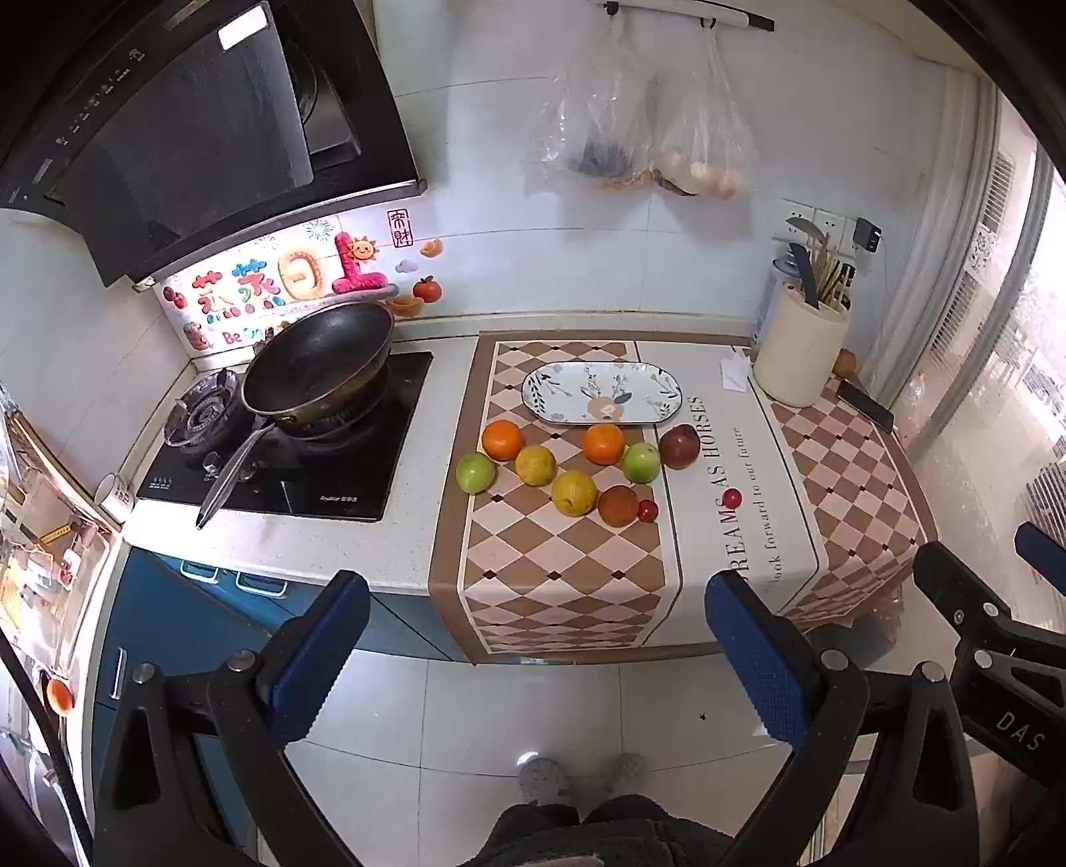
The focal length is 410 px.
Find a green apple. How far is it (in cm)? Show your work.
Position in the image: (475, 471)
Edges: (460, 487), (488, 459)
Size in pixels = √((488 − 460)² + (487 − 459)²) = 40 px
Actual size ≈ 5.7 cm
Distance = focal length × actual size ÷ size in pixels = 410 × 5.7 ÷ 40 = 58.4 cm
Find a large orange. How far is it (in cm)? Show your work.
Position in the image: (605, 443)
Edges: (582, 444), (624, 444)
Size in pixels = 624 − 582 = 42 px
Actual size ≈ 6.3 cm
Distance = focal length × actual size ÷ size in pixels = 410 × 6.3 ÷ 42 = 61.5 cm
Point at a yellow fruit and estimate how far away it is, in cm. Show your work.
Position in the image: (534, 465)
Edges: (535, 445), (535, 486)
Size in pixels = 486 − 445 = 41 px
Actual size ≈ 5.9 cm
Distance = focal length × actual size ÷ size in pixels = 410 × 5.9 ÷ 41 = 59.0 cm
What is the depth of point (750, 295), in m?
0.761
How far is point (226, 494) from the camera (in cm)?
43.3
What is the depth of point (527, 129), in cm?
53.0
